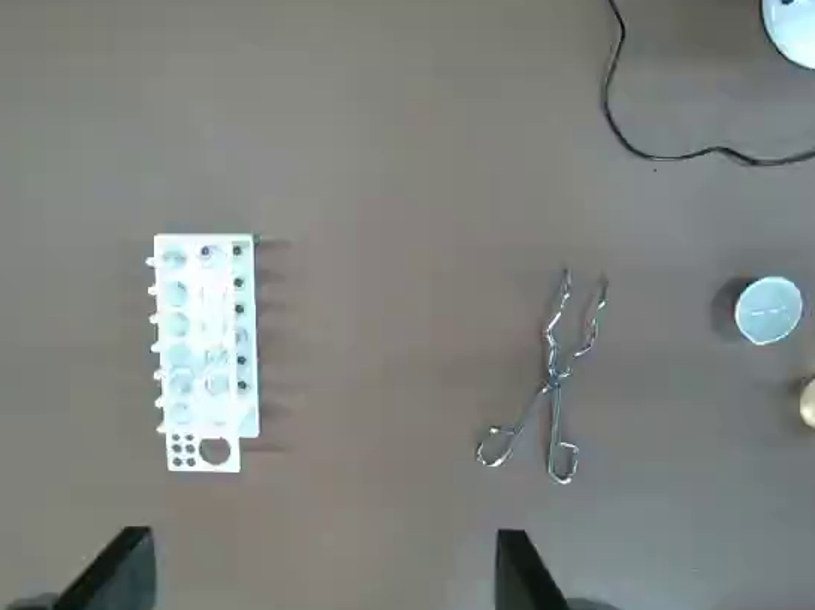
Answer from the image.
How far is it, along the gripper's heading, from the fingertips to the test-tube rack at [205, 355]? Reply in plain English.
The remaining forward travel before the fingers are even with the test-tube rack at [205, 355] is 37.7 centimeters.
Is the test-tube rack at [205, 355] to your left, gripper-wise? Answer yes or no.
yes
